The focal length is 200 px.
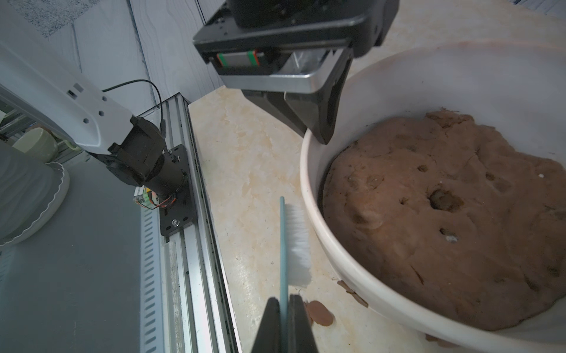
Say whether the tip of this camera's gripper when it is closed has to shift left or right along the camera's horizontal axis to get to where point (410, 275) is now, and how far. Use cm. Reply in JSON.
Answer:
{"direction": "right", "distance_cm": 9.1}

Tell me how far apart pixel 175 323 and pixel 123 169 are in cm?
22.5

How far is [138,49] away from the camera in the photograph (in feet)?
1.660

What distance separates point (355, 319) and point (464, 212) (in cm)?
16.2

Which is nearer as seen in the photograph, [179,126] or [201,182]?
[201,182]

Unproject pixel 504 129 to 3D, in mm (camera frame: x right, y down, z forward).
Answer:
(196, -46, 173)

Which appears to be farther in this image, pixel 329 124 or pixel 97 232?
pixel 97 232

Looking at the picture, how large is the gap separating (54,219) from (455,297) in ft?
2.424

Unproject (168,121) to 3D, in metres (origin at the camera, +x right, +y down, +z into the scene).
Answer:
(-0.298, -0.156, 0.527)

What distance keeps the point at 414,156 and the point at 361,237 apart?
3.35 inches

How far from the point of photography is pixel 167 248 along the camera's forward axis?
35.1cm

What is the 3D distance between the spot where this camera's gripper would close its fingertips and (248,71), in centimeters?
11.2

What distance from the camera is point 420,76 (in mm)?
185

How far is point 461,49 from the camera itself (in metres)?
0.164

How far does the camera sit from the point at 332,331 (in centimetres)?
23.5

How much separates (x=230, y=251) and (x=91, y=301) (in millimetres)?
267

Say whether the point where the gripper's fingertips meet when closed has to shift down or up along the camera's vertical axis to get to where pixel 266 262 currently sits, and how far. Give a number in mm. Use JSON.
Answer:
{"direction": "down", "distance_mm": 56}

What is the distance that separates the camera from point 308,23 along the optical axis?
80 mm

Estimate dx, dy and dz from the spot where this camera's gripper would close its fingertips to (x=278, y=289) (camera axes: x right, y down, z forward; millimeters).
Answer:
(-3, 84, 176)

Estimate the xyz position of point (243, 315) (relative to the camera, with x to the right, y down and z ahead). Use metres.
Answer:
(-0.050, 0.166, 0.271)

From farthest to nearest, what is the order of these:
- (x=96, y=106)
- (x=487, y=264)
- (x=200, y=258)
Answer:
(x=200, y=258), (x=96, y=106), (x=487, y=264)

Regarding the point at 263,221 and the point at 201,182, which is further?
the point at 201,182

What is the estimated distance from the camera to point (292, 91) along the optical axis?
0.104 m

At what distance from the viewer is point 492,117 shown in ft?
0.579

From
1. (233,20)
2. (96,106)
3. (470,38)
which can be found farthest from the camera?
(470,38)

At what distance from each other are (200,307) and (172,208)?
177 millimetres

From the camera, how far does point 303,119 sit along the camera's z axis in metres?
0.142
